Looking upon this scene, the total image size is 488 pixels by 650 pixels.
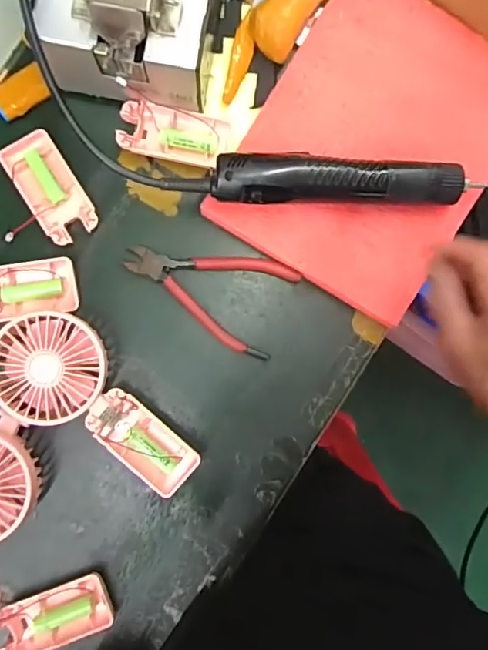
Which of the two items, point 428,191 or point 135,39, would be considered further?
point 428,191

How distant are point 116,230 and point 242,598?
358 millimetres

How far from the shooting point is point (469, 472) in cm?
112.1

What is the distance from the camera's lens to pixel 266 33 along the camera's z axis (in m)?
0.418

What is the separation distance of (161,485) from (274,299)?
0.603 ft

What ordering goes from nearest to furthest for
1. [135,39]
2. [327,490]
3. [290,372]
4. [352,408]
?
[135,39]
[290,372]
[327,490]
[352,408]

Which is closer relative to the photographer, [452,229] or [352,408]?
[452,229]

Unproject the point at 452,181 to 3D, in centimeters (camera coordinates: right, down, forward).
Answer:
(16.7, -11.5, 40.7)

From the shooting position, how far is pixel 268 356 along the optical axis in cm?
43.8

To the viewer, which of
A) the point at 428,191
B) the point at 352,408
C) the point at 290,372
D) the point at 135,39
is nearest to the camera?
the point at 135,39

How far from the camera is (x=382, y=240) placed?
0.432 metres

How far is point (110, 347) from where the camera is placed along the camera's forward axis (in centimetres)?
43.1

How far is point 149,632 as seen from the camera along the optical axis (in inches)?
16.45

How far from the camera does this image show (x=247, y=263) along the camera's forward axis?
435 millimetres

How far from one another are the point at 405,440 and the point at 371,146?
0.943 metres

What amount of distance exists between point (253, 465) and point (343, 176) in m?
0.250

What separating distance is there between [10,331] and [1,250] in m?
0.089

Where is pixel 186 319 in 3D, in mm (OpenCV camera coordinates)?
(-49, -5, 428)

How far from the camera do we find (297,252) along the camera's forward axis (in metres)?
0.435

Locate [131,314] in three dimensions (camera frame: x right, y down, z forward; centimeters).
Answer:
(-9.7, -0.9, 43.0)

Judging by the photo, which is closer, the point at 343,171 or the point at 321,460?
the point at 343,171

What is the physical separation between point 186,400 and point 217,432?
0.038 m

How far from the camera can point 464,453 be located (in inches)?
44.73
